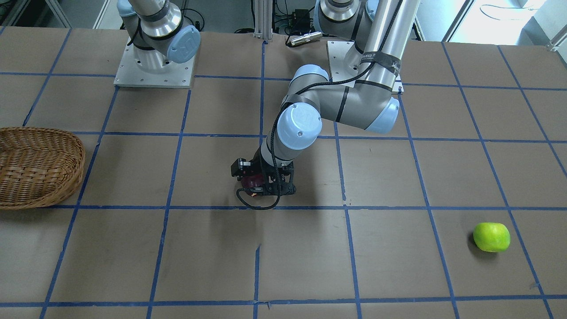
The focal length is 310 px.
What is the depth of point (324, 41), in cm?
120.1
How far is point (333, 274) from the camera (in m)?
0.774
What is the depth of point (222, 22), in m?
2.280
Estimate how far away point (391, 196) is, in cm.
88.9
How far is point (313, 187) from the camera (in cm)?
89.4
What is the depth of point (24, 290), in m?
0.719
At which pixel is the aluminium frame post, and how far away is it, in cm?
(262, 9), 108.9 cm
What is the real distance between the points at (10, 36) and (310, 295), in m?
1.396
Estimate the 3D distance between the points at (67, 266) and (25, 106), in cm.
57.5
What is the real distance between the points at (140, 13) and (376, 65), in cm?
60.3
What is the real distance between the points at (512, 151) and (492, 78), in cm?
32.8
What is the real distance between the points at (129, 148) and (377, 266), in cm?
78.4
